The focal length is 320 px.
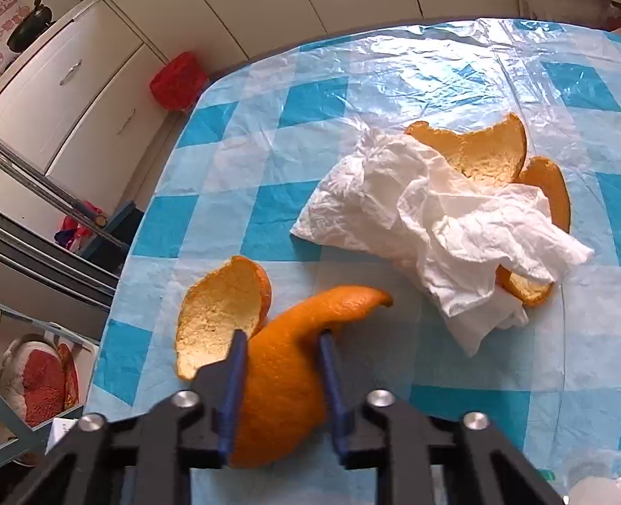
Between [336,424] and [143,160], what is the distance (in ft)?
4.496

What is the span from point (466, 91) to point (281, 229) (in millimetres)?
169

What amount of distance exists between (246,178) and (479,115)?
0.580 ft

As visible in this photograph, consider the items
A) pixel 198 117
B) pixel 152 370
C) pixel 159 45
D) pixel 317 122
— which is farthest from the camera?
pixel 159 45

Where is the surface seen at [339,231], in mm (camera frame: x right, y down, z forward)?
(14, -10, 147)

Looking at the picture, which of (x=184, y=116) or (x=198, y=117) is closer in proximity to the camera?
(x=198, y=117)

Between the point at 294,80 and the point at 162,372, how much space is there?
274 mm

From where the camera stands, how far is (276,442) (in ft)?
0.357

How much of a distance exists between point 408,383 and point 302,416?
0.051 m

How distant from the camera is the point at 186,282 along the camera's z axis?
211 millimetres

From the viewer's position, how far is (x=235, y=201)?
227 millimetres

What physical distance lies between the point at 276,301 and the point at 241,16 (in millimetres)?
1261

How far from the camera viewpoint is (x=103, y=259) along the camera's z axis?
692 millimetres

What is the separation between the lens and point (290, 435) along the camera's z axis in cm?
11.0

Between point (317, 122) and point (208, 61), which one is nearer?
point (317, 122)

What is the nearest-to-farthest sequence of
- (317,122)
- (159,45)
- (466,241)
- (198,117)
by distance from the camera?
1. (466,241)
2. (317,122)
3. (198,117)
4. (159,45)

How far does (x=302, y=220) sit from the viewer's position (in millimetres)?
171

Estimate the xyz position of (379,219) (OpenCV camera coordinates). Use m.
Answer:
(0.027, -0.013, 0.122)

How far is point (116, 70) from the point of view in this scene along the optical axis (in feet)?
3.172

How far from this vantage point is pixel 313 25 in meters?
0.979

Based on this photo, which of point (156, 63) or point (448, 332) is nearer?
point (448, 332)

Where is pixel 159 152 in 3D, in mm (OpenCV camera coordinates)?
(-655, -448, 1227)

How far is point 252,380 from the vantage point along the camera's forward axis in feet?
0.357
